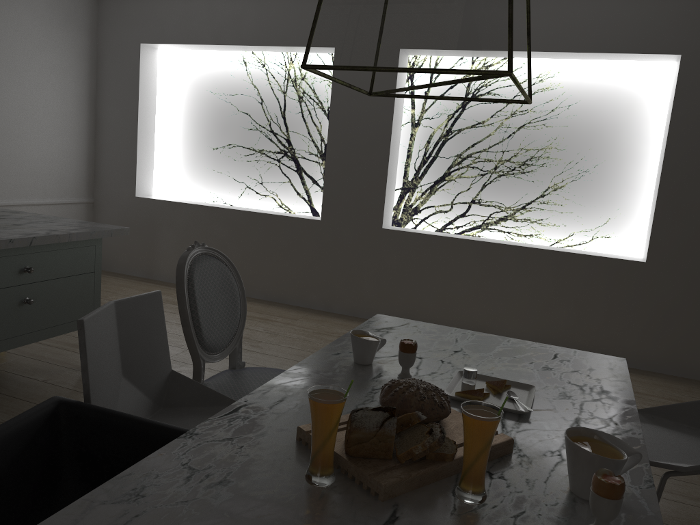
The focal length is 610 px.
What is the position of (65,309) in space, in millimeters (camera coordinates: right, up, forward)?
(-1318, -217, 2807)

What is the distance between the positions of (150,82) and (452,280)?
10.1 feet

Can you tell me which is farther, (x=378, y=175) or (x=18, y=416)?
(x=378, y=175)

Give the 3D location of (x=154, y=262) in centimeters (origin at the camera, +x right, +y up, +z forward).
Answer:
(-167, 0, 520)

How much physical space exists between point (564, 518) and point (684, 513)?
4.99ft

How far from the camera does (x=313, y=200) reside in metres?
5.04

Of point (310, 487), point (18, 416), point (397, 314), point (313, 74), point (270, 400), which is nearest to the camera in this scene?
point (310, 487)

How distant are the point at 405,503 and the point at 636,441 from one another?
25.1 inches

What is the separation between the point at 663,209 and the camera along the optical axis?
12.3ft

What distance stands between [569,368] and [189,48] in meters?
4.27

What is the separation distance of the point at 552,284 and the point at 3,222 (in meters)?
3.21

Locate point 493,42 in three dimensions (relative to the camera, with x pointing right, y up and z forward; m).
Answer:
(0.19, 0.29, 0.80)

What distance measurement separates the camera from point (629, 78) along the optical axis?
4.09 meters

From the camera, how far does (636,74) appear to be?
4074 mm

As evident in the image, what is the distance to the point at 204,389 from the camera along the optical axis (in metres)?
1.72

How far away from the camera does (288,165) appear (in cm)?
508

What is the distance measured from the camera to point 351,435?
3.58ft

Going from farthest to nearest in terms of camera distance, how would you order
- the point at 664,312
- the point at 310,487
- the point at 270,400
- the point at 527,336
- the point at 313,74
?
the point at 313,74 → the point at 527,336 → the point at 664,312 → the point at 270,400 → the point at 310,487

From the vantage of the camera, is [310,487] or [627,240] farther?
[627,240]

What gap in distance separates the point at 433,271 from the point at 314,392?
334 centimetres

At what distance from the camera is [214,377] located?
6.71 ft

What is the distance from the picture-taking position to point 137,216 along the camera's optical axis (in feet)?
17.1

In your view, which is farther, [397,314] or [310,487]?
[397,314]
